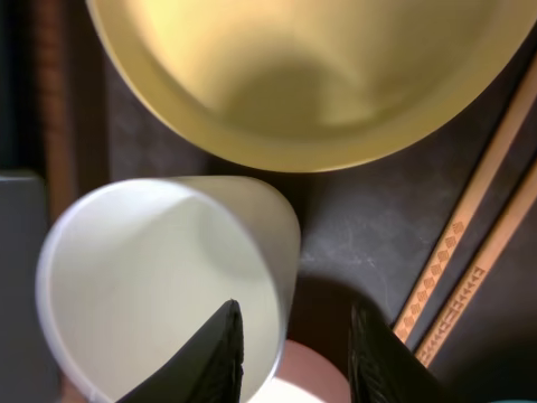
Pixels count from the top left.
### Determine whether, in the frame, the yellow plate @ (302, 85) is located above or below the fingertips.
above

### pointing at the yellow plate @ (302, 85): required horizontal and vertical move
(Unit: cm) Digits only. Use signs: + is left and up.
[-0.5, 5.0]

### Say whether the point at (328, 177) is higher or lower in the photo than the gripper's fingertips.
higher

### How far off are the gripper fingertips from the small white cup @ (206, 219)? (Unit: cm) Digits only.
9.7

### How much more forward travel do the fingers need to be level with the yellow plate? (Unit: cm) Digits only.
9.8

